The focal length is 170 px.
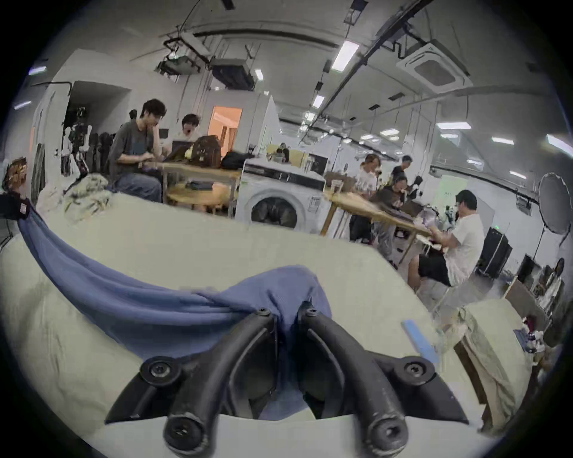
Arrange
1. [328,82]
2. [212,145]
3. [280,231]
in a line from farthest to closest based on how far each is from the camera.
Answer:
[328,82], [212,145], [280,231]

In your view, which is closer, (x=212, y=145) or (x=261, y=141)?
(x=212, y=145)

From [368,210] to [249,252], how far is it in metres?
0.949

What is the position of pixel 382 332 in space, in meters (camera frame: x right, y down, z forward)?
(0.272, 0.291, 0.372)

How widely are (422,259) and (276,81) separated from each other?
7.587 meters

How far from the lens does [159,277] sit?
0.359 meters

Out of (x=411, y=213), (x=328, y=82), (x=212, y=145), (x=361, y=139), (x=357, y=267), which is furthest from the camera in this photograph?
(x=361, y=139)

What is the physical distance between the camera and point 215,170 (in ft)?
3.812

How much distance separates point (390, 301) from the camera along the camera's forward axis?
0.504 meters

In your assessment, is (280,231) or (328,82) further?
(328,82)

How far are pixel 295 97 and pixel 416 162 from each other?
551.9cm

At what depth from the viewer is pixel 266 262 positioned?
1.837ft

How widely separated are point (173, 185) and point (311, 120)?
7.021 meters

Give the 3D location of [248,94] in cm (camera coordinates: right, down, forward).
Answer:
(-130.9, -465.5, 456.1)

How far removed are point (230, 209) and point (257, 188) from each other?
478mm

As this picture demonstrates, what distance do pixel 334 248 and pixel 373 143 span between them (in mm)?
8104

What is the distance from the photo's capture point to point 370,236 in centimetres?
189.8

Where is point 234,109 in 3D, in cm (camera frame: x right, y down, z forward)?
(-179.1, -415.9, 476.2)

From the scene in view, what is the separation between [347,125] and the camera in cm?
656.1

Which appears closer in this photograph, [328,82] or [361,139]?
[328,82]

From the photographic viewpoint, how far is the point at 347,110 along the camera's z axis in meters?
6.209

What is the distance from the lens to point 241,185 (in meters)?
1.140

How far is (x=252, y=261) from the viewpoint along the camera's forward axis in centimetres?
54.9
